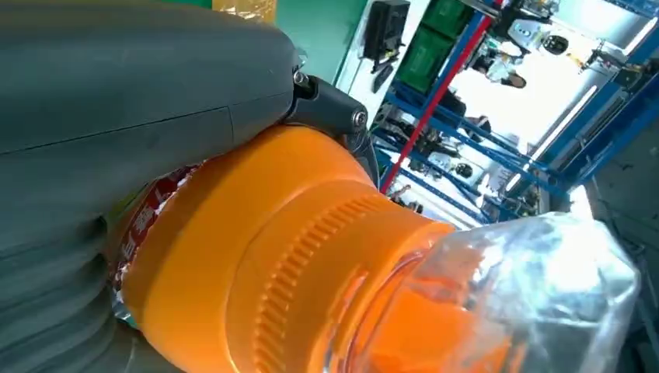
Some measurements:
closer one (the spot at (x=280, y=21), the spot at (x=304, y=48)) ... The spot at (x=280, y=21).
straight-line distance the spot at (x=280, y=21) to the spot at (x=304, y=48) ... 0.107 m.
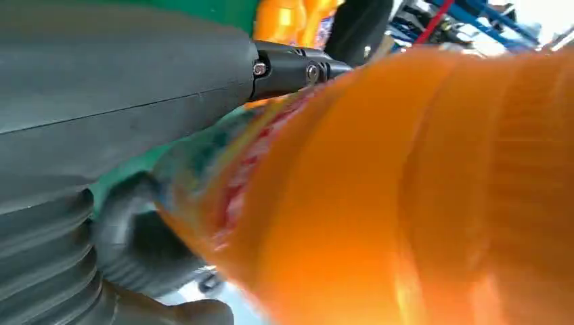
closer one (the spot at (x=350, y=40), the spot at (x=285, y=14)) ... The spot at (x=285, y=14).
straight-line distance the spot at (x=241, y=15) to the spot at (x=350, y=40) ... 0.346 m.
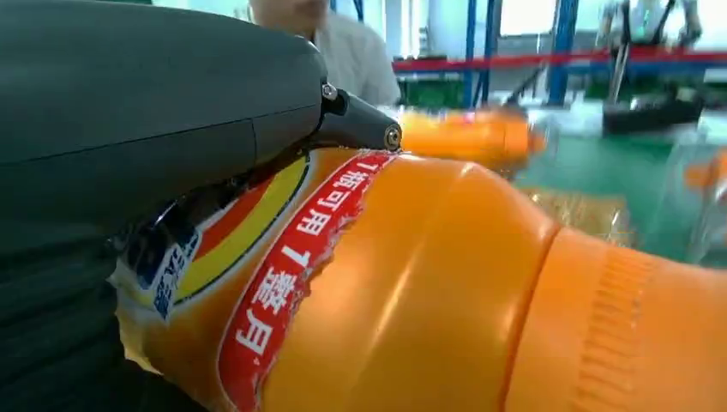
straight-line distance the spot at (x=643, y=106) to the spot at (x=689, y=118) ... 0.087 m.
